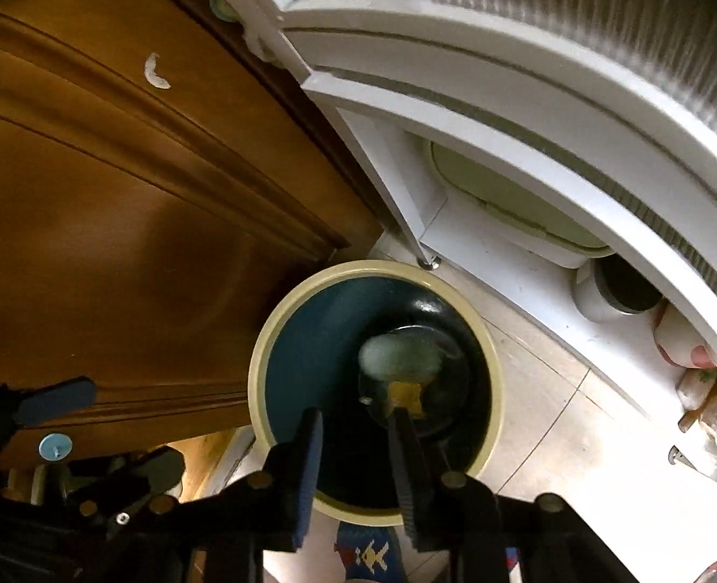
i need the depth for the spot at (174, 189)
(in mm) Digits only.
197
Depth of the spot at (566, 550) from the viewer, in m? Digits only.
0.04
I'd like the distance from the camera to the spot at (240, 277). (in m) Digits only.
0.31
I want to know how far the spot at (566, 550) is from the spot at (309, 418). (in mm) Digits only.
90
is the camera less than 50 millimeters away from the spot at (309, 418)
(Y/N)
N
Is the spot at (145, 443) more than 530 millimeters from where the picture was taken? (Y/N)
N
